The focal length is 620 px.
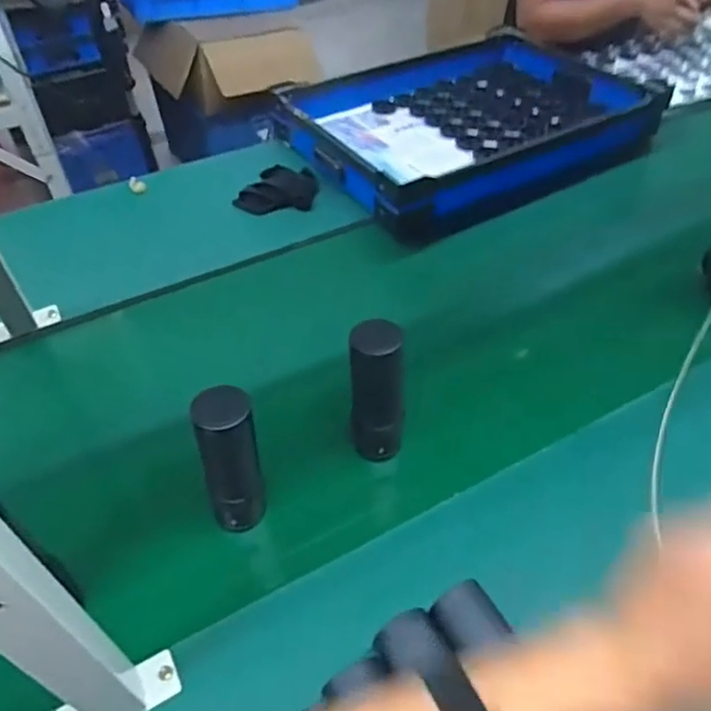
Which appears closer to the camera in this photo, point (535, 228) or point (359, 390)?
point (359, 390)

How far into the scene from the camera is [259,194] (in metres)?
1.061

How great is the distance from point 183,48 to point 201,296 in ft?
6.075

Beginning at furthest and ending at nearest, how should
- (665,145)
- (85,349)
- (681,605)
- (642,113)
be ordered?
(665,145) → (642,113) → (85,349) → (681,605)

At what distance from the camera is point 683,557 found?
1.070 ft

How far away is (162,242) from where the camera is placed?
1022 mm

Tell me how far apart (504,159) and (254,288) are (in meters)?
0.471

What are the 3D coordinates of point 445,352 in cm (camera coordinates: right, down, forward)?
(14.6, -0.5, 99.6)

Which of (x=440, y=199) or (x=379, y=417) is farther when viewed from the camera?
(x=440, y=199)

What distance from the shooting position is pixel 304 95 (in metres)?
1.303

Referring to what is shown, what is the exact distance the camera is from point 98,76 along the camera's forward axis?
219.6cm

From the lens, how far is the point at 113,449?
32.91 inches

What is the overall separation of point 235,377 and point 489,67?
932 millimetres

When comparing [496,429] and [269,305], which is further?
[269,305]

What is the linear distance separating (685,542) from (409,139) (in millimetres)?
1038

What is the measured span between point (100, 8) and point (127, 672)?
1891 mm

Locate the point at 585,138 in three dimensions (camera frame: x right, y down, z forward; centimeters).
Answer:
(40.4, -38.0, 108.1)

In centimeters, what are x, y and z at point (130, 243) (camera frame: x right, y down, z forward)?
(-37.1, -18.5, 101.8)

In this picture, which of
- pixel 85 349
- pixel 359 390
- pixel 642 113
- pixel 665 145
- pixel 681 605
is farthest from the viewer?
pixel 665 145

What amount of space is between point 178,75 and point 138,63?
22.0cm

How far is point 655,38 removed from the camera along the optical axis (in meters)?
1.441

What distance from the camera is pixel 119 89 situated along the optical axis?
6.499ft

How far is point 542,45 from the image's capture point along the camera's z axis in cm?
142.7
